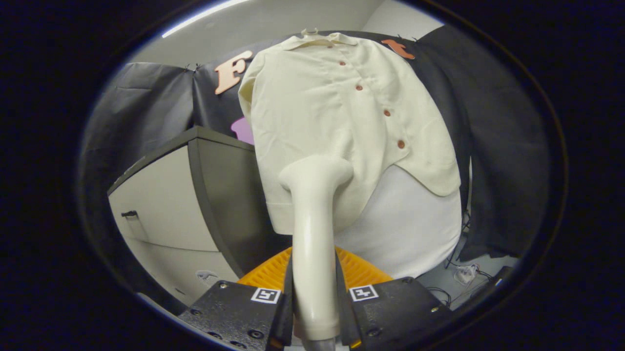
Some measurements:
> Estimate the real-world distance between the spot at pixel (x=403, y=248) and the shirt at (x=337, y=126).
Roughly 0.282 metres
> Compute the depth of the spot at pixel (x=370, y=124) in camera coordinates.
Roughly 0.262 metres
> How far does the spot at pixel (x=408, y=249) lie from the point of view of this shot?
Roughly 0.239 metres
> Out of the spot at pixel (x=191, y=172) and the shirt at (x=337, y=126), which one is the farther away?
The shirt at (x=337, y=126)
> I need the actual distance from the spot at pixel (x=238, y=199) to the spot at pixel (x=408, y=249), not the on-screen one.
Roughly 0.309 metres
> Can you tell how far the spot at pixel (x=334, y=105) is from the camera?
Roughly 0.263 metres
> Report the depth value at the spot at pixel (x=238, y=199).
Roughly 0.207 metres
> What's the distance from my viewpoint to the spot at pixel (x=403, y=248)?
Roughly 0.240 metres
